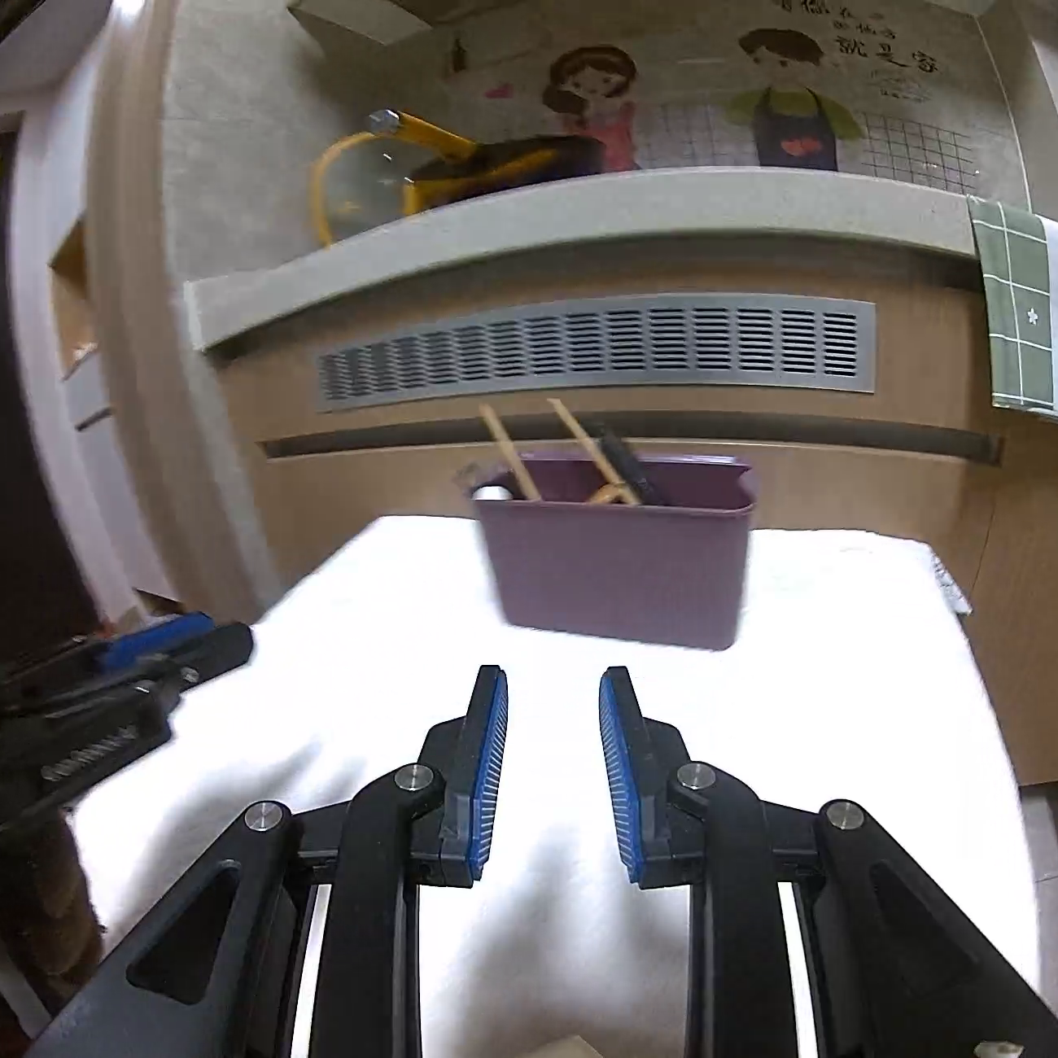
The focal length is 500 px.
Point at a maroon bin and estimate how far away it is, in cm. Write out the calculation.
Pixel: (650, 574)
Edge pixels: (482, 527), (745, 555)
Apparent size = √((745 - 482)² + (555 - 527)²) = 264 px
Physical size ≈ 17.0 cm
Depth = focal length · physical size / apparent size = 500 · 17.0 / 264 = 32.2 cm
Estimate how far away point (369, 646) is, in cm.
36.7
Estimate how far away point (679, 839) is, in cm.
6.7
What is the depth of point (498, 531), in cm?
33.0
